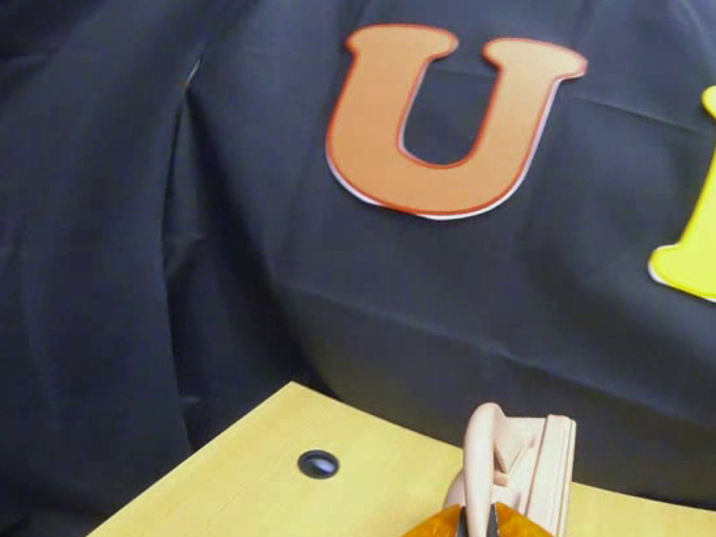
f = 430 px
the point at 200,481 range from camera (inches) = 17.3
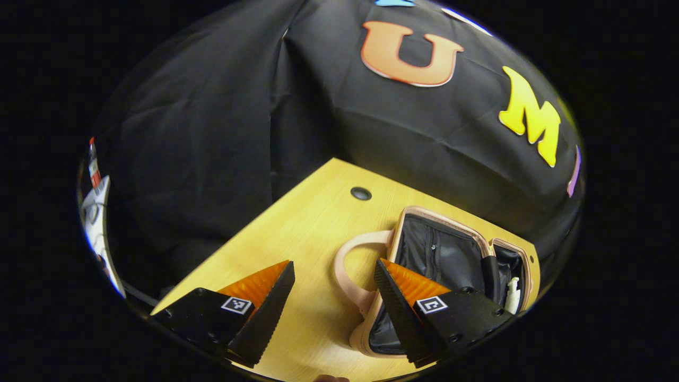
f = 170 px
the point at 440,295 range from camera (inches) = 2.6
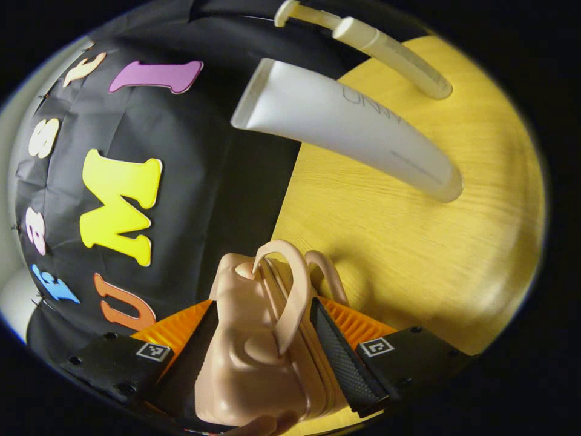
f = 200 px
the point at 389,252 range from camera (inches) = 7.3
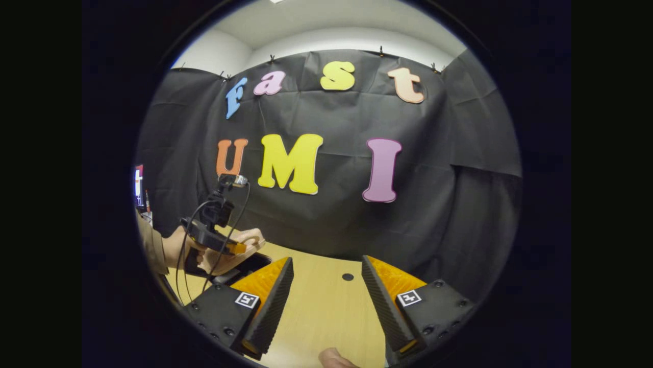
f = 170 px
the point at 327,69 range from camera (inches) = 27.9
